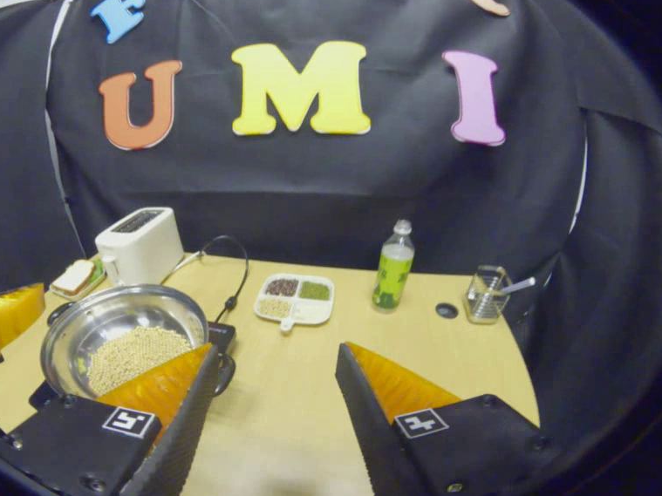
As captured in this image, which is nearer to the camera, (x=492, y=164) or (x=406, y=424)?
(x=406, y=424)

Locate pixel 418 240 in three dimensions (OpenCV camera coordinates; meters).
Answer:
(0.256, -0.024, 0.788)

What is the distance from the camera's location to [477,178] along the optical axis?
0.693 metres

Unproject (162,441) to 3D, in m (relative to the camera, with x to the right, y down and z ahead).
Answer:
(-0.048, 0.071, 0.055)

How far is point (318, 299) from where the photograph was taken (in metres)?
0.582

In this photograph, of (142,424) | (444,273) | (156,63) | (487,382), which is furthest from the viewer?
(444,273)

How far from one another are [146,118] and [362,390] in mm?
851

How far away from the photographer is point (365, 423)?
9.0 centimetres

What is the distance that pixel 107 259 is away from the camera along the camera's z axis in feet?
1.434

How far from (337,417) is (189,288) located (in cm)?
45.5

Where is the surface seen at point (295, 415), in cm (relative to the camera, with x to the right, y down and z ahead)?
(-3.9, 28.2, 34.4)

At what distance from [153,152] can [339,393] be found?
804 millimetres

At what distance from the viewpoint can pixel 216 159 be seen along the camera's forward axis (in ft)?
2.151

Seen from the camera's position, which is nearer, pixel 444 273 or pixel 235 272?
pixel 235 272

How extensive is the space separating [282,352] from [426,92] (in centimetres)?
75.6

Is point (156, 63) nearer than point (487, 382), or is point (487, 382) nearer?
point (487, 382)

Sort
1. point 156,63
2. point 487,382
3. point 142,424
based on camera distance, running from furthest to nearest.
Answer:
1. point 156,63
2. point 487,382
3. point 142,424

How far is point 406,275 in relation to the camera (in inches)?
20.80

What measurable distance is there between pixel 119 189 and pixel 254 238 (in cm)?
47.8

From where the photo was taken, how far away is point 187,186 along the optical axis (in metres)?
0.683

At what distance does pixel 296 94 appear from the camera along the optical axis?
605mm

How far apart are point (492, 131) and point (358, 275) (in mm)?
592

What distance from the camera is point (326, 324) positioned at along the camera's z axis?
536mm
